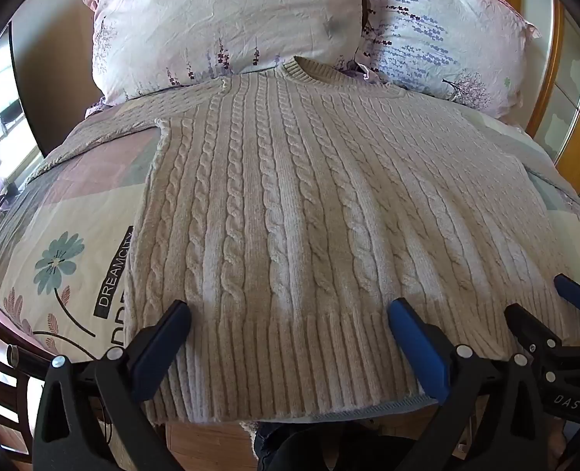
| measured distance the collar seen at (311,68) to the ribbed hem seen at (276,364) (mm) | 412 |
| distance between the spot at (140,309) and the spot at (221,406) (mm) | 61 |
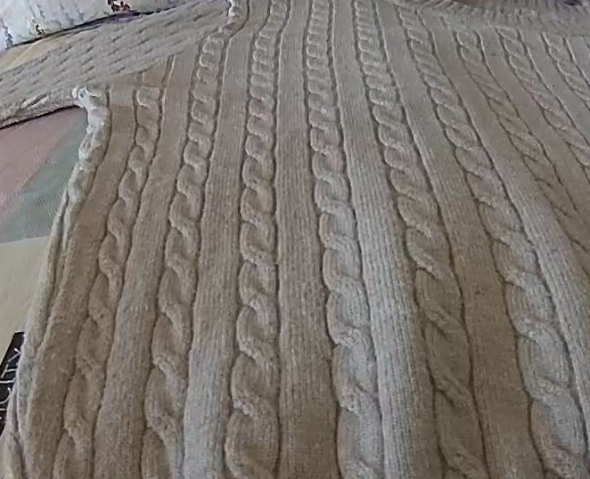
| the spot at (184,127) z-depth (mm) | 223 |
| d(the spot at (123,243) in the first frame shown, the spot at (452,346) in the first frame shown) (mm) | 187 |
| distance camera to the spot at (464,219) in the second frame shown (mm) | 158 |
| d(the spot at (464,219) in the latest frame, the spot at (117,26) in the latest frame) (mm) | 334 |
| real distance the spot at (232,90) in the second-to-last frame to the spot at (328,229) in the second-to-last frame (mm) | 279 |
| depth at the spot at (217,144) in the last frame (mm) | 207 |
